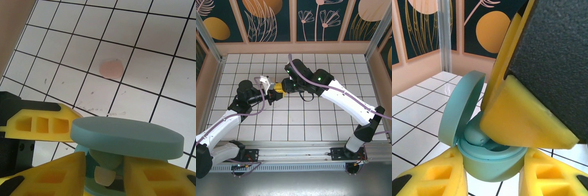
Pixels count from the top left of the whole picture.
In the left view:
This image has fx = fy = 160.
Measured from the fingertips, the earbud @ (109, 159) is 0.8 cm away.
